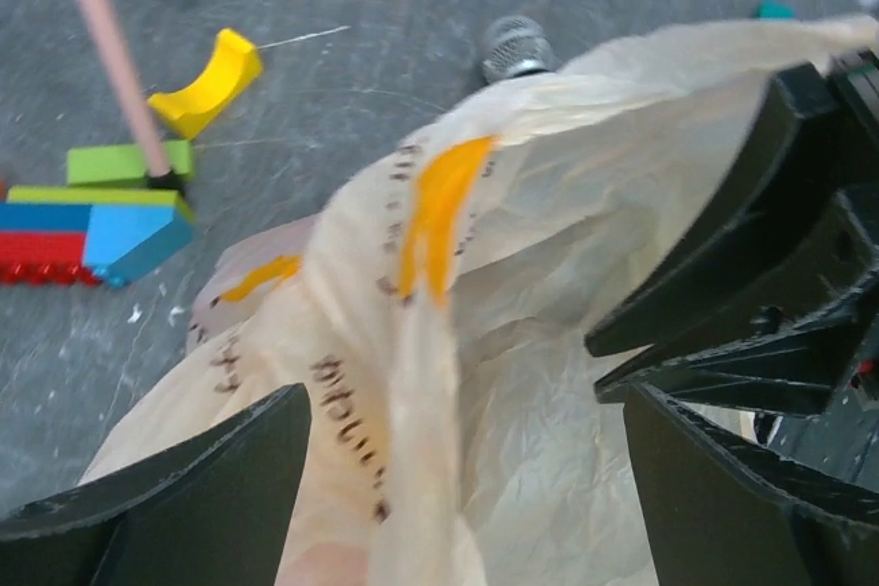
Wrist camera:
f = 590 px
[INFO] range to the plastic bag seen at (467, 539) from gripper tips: 48 millimetres.
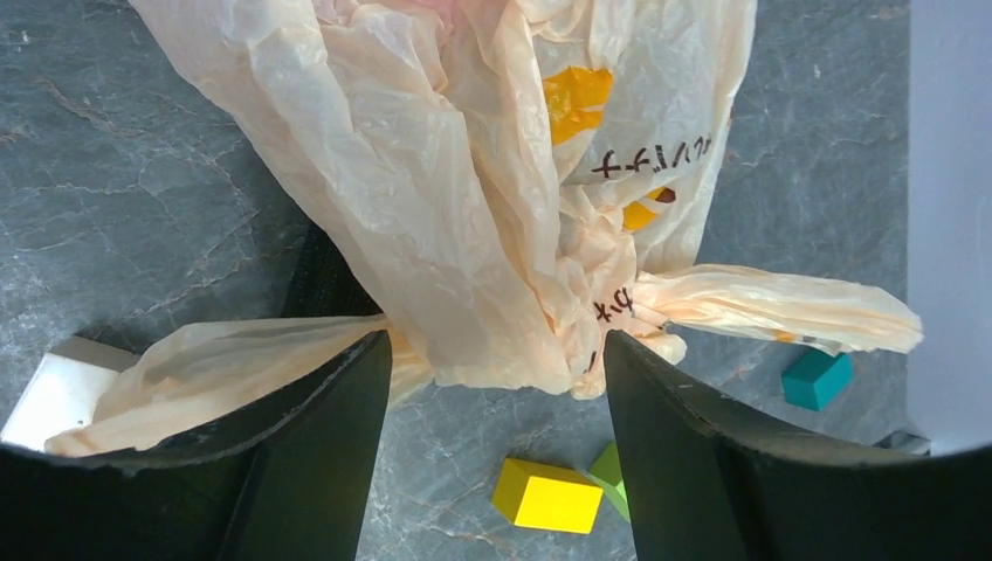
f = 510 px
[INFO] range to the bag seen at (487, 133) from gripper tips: 60 millimetres.
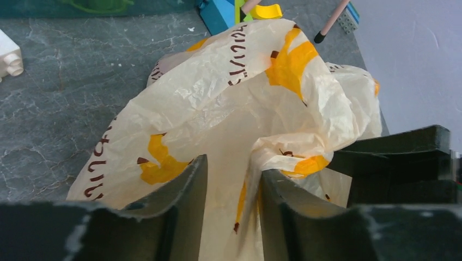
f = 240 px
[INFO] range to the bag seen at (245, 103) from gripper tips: 44 millimetres.
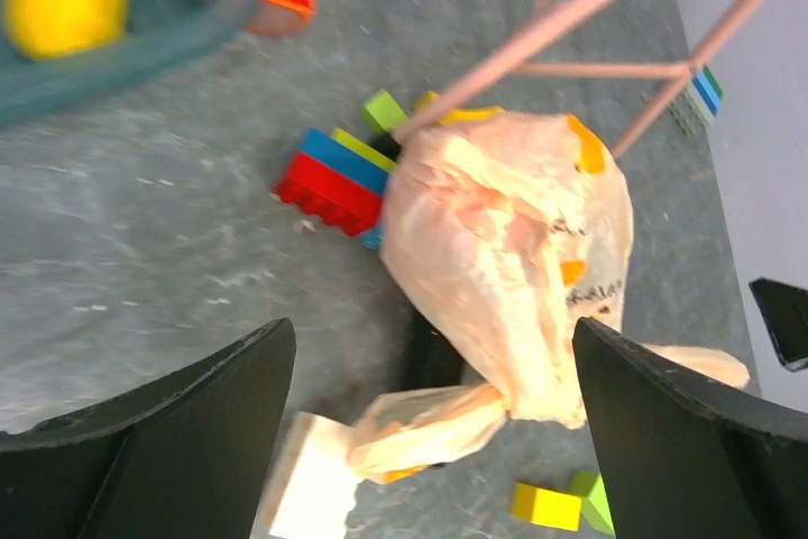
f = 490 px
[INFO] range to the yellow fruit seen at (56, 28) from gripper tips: 225 millimetres.
